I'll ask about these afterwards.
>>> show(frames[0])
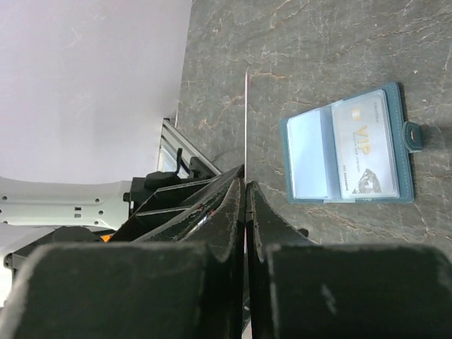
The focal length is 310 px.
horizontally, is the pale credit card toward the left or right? right
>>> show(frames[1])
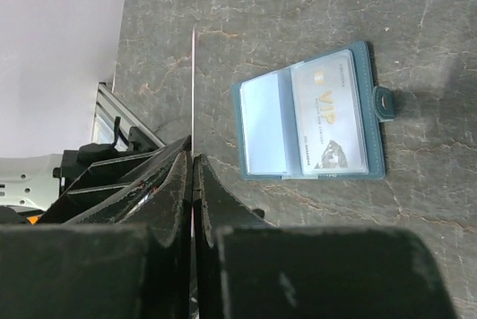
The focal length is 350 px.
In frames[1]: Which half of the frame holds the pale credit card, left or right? right
